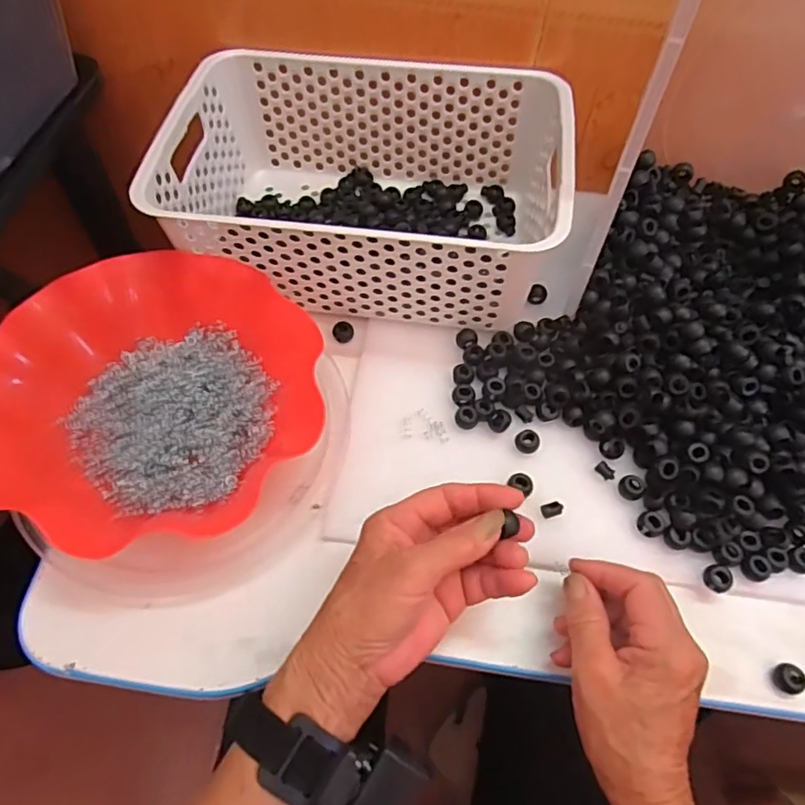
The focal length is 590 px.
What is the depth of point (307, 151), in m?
0.438
